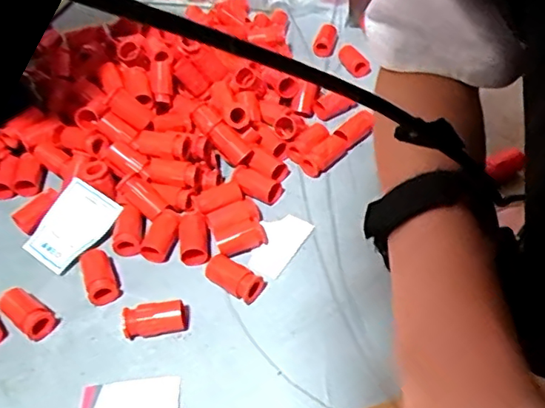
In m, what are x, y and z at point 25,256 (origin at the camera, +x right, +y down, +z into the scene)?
(-0.226, 0.048, 0.522)

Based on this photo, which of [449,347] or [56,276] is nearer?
[449,347]

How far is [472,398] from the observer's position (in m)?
0.216

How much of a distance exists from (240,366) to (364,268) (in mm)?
134

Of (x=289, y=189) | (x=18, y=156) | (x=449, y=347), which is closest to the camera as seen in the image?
(x=449, y=347)

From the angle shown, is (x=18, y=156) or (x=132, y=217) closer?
(x=132, y=217)

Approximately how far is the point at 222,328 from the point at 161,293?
0.229 ft

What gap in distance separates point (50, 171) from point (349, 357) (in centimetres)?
37.0

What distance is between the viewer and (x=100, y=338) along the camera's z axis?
1.488ft

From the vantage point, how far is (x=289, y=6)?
77.0 cm

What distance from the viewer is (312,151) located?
55.9cm

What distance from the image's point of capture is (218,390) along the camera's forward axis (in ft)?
1.348

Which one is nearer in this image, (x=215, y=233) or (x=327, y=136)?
(x=215, y=233)

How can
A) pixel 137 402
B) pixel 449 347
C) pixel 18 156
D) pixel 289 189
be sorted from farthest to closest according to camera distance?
pixel 18 156 > pixel 289 189 > pixel 137 402 > pixel 449 347

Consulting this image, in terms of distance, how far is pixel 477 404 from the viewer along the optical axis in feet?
0.698

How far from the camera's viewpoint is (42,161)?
59.8cm

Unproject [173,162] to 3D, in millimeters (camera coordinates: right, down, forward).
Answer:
(-92, -38, 531)

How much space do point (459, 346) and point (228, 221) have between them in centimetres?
29.9

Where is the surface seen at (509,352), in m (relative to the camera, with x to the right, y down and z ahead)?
(0.094, 0.059, 0.221)

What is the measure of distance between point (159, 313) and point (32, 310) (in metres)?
0.102

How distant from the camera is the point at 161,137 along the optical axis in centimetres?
53.2

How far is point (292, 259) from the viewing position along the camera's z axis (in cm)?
48.9

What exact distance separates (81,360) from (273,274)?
166mm
